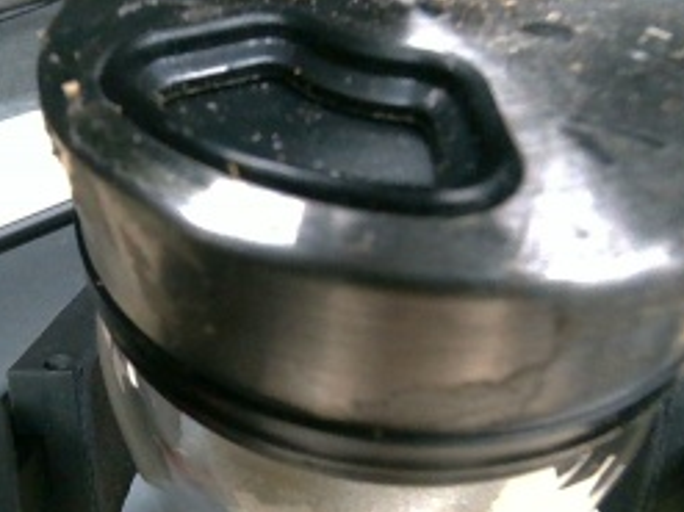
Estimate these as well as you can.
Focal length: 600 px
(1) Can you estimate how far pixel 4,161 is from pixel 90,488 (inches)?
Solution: Somewhere around 11.1 in.
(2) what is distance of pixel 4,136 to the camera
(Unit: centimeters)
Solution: It's 31.6 cm away.
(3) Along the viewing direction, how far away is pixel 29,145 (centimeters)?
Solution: Its depth is about 31.2 cm.
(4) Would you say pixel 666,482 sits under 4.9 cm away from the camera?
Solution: no
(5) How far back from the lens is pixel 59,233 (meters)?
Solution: 0.245 m or so.
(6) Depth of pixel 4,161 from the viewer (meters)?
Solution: About 0.301 m from the camera.
